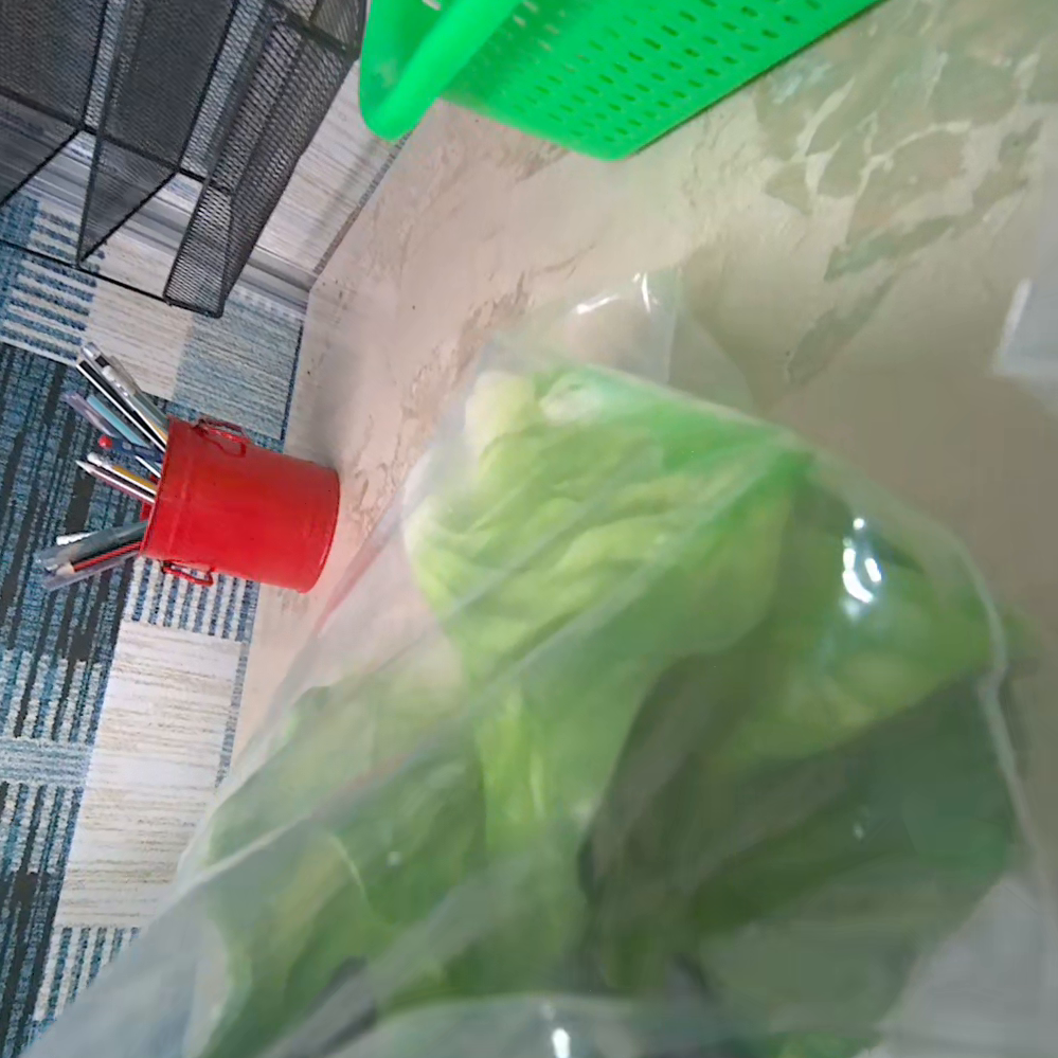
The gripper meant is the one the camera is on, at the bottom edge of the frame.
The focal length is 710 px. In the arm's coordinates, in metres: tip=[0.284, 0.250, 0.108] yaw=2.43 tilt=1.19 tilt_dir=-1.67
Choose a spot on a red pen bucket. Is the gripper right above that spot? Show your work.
Red pen bucket: pixel (244, 515)
Going straight down, the gripper lands at: (914, 982)
Offset right in the image ≈ -0.365 m
Offset up in the image ≈ 0.247 m
Image right, in the arm's axes = (cos(yaw), sin(yaw)) = (cos(2.43), sin(2.43)) = (-0.757, 0.653)
Image up, in the arm's axes = (-sin(yaw), cos(yaw)) = (-0.653, -0.757)
Move = offset right * image right + offset up * image up = -0.365 * (-0.757, 0.653) + 0.247 * (-0.653, -0.757) = (0.115, -0.425) m
New position = tip + move = (0.284, 0.250) + (0.115, -0.425) = (0.399, -0.175) m
Length of the move = sqrt(0.115^2 + (-0.425)^2) = 0.440 m
Lined up (within 0.02 m)? 0.440 >= 0.02, so no
